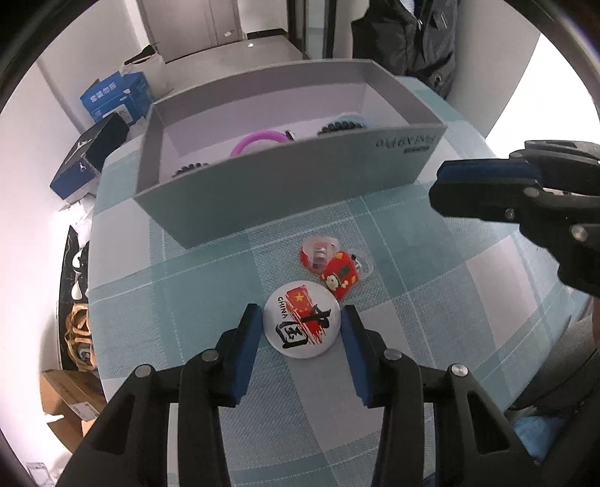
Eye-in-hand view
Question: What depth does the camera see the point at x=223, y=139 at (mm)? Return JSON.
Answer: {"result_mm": 174}

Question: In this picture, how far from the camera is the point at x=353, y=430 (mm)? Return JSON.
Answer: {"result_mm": 103}

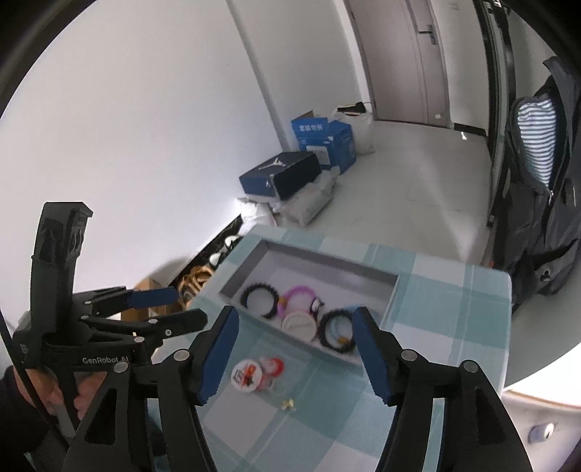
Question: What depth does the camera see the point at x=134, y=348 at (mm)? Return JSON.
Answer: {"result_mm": 97}

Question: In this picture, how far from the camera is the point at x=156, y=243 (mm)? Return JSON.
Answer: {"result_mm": 856}

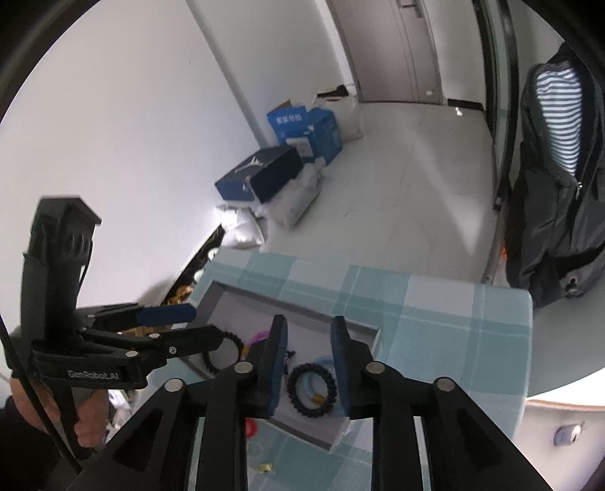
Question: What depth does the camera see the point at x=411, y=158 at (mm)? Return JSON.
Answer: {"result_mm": 1080}

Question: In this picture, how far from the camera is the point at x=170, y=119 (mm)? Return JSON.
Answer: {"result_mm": 711}

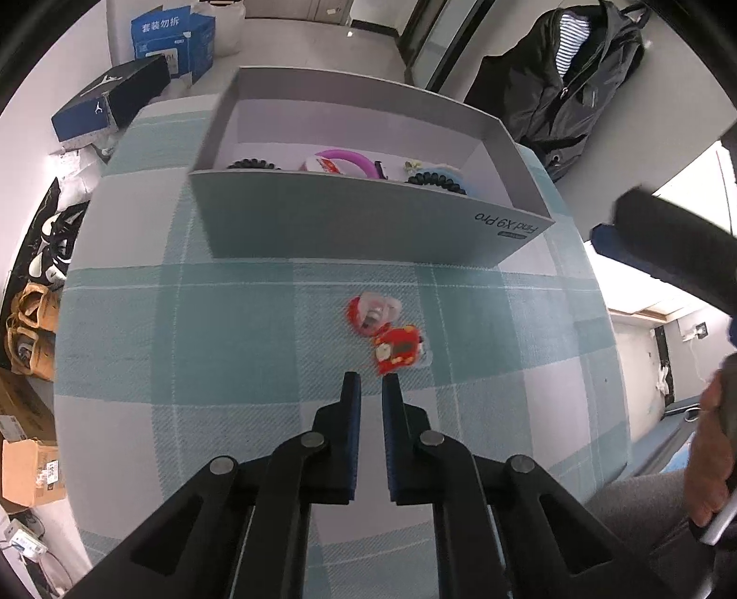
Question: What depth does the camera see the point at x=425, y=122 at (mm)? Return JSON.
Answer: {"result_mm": 175}

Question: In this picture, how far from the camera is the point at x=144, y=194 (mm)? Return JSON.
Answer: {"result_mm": 135}

